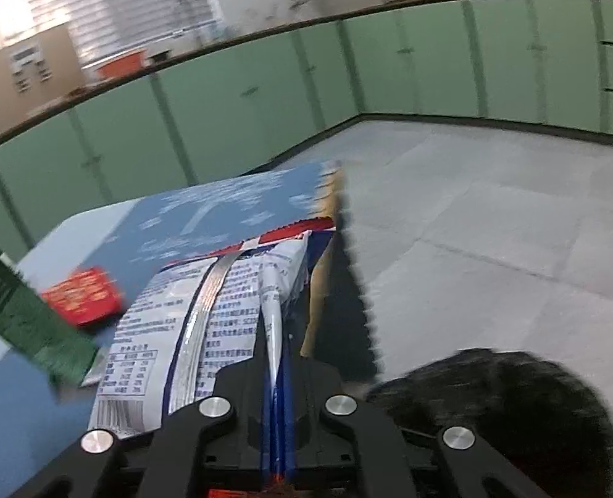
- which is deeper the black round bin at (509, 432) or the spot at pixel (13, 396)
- the black round bin at (509, 432)
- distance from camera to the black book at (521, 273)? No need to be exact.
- not in frame
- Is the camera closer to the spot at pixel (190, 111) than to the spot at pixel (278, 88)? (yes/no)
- yes
